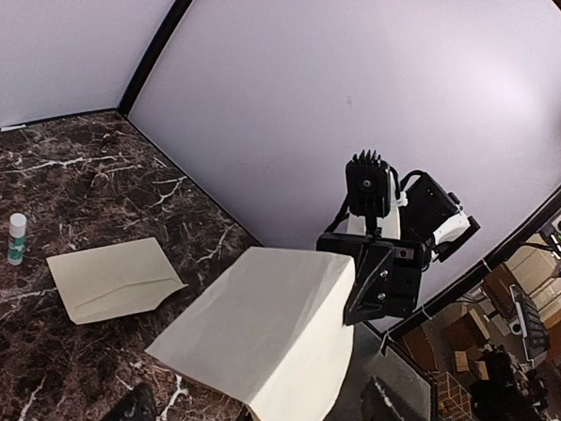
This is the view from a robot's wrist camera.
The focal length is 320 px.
tool tip to the envelope at x=104, y=283 - 445 millimeters
